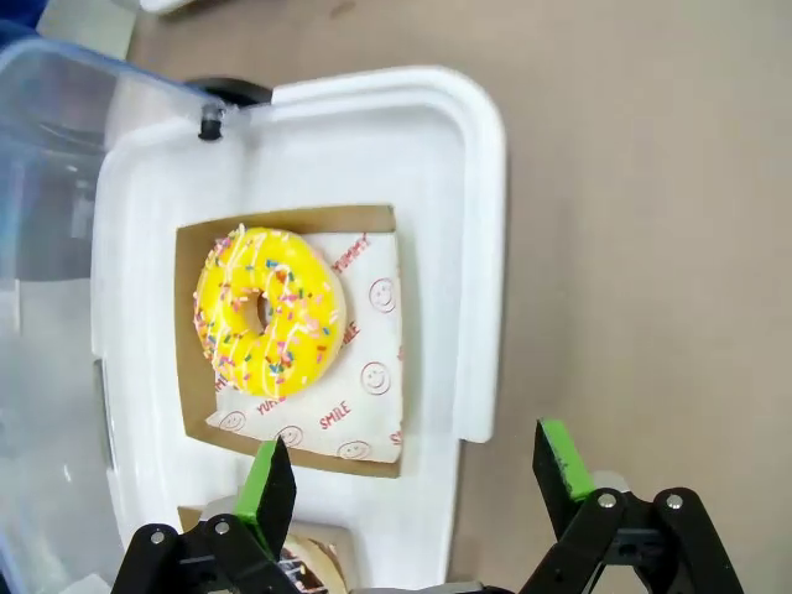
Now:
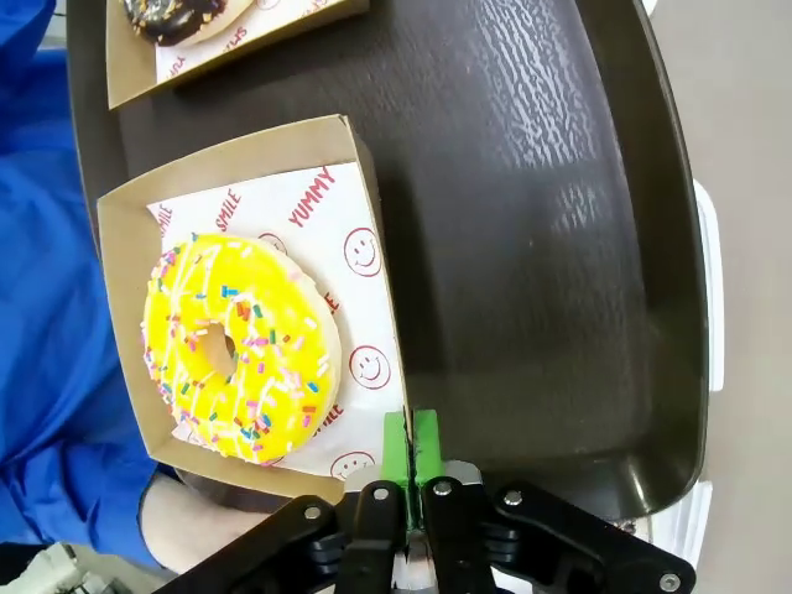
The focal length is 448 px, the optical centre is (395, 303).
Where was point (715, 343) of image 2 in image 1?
[477, 345]
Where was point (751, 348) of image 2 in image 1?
[568, 386]
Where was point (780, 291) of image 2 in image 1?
[636, 298]
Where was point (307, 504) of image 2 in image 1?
on the gripper
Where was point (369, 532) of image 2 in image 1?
on the gripper
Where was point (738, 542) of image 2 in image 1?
out of view
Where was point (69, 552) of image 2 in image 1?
out of view
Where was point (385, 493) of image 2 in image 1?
on the gripper
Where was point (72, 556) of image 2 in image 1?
out of view
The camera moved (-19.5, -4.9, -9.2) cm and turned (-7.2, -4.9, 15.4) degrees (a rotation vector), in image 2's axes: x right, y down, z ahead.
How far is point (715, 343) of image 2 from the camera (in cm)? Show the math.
Same point in image 1: (477, 345)
Lens distortion: too large to triangulate
Depth by eye ≈ 28.4 cm
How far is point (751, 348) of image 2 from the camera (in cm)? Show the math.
Same point in image 1: (568, 386)
Lens distortion: too large to triangulate
Depth by eye ≈ 29.3 cm
